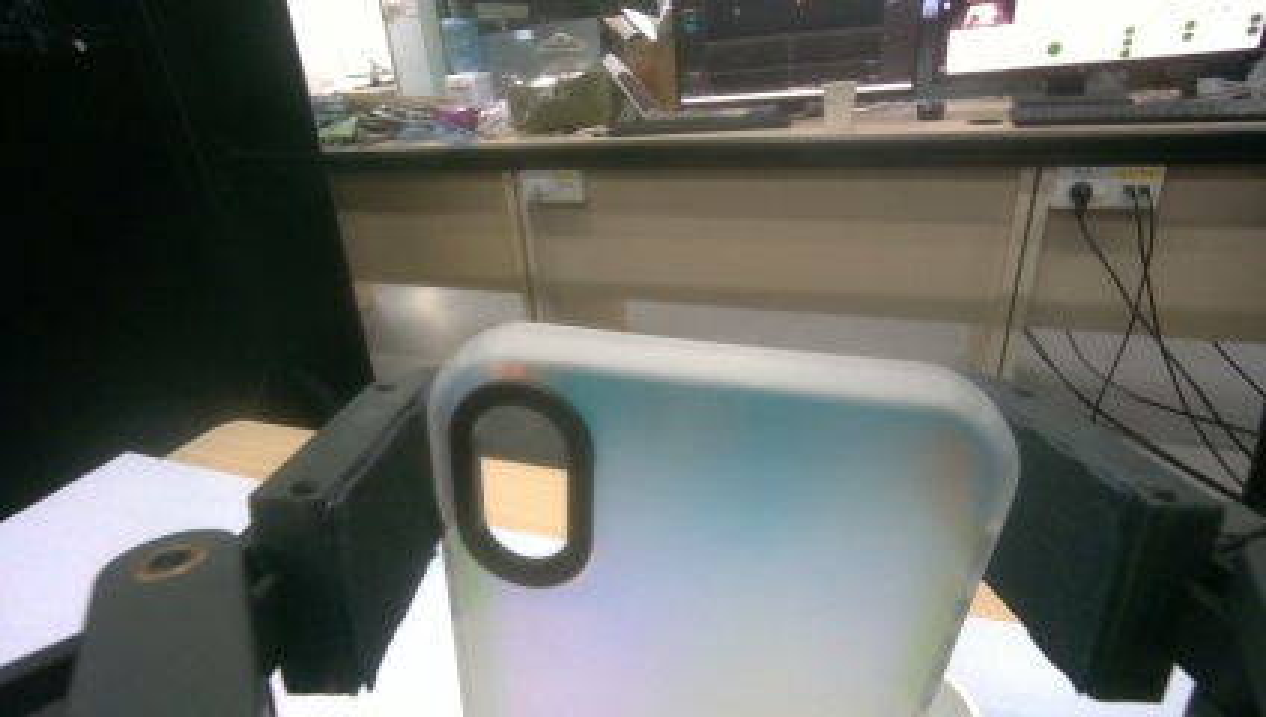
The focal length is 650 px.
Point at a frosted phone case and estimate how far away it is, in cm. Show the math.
Position in the image: (792, 479)
Edge pixels: (446, 519), (1001, 519)
Span in pixels = 1001 - 446 = 555 px
Physical span ≈ 6.8 cm
Depth = focal length × physical span / span in pixels = 650 × 6.8 / 555 = 8.0 cm
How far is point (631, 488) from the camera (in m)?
0.079
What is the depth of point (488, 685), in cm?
9.7
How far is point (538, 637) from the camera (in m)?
0.091
